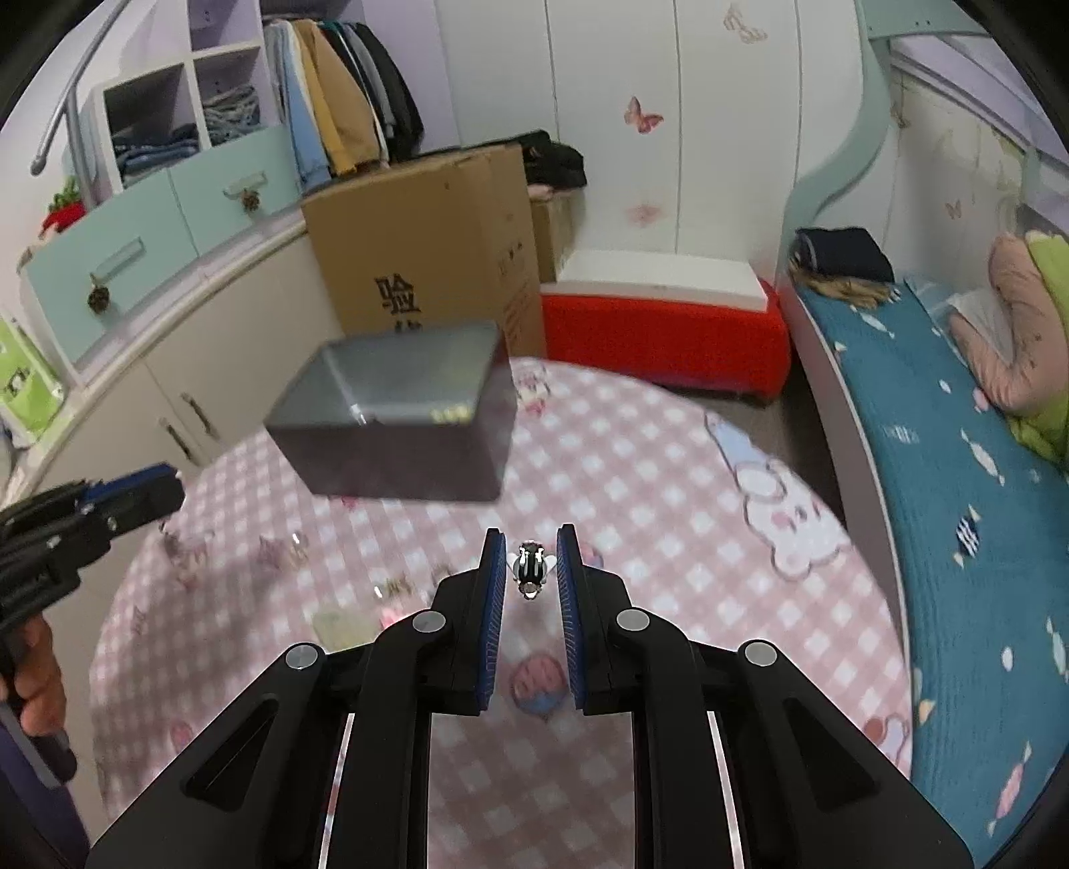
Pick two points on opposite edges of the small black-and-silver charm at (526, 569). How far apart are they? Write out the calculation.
True span ≈ 1.3 cm
Opposite edges: (517, 581), (544, 549)
Span in pixels = √((544 - 517)² + (581 - 549)²) = 42 px
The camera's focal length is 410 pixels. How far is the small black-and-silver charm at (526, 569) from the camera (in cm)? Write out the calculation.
Depth = focal length × true span / span in pixels = 410 × 1.3 / 42 = 12.7 cm
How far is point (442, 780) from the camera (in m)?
0.138
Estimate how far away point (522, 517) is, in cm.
23.8
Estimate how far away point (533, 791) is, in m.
0.132
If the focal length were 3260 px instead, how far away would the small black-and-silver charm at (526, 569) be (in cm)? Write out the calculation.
Depth = focal length × true span / span in pixels = 3260 × 1.3 / 42 = 100.9 cm
